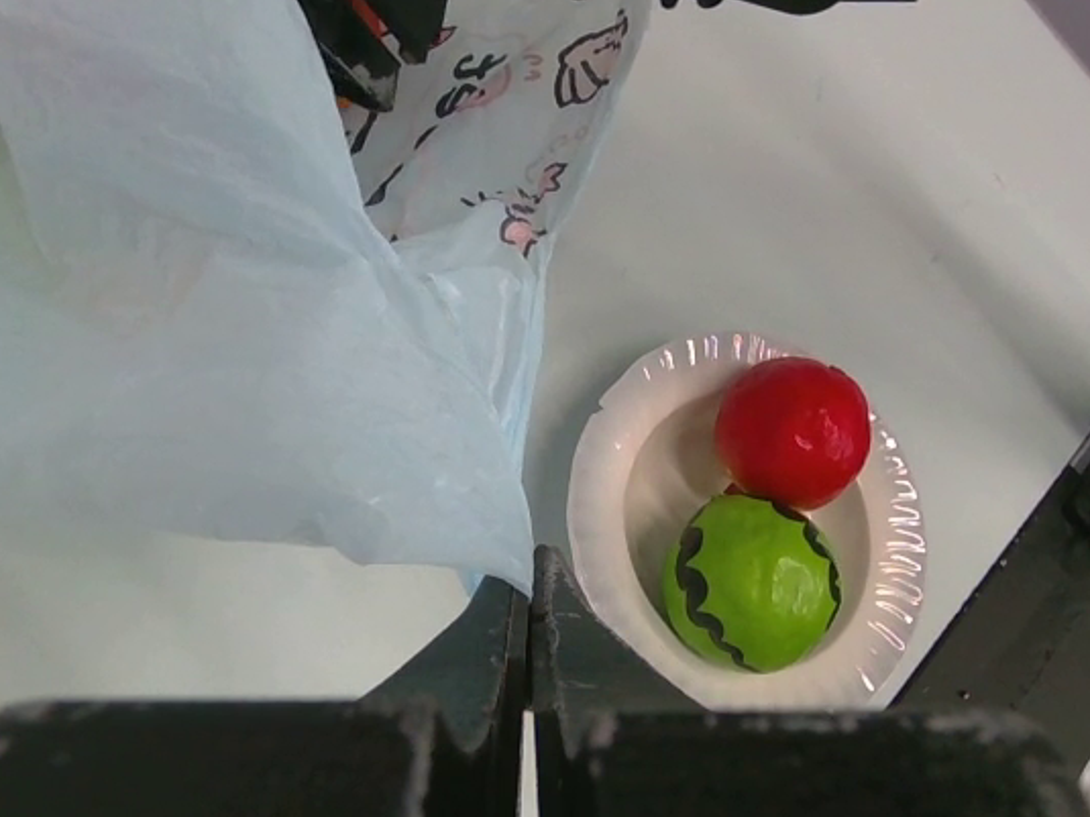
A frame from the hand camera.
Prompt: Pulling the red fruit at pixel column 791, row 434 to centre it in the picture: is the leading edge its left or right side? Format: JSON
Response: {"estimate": "left"}

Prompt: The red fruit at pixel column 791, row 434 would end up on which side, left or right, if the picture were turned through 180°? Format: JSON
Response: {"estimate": "left"}

